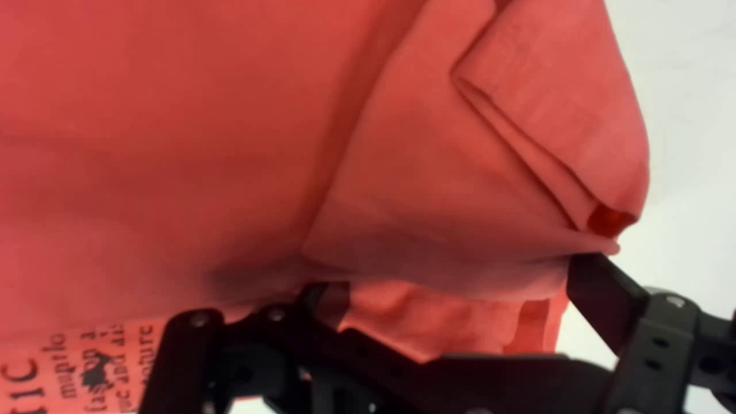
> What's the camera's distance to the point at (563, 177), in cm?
14.2
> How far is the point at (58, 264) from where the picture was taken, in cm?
12.9
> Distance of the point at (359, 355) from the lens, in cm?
8.8
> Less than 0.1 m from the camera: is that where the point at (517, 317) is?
No
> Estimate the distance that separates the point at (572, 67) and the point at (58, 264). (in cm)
17.1
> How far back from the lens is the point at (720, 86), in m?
0.163
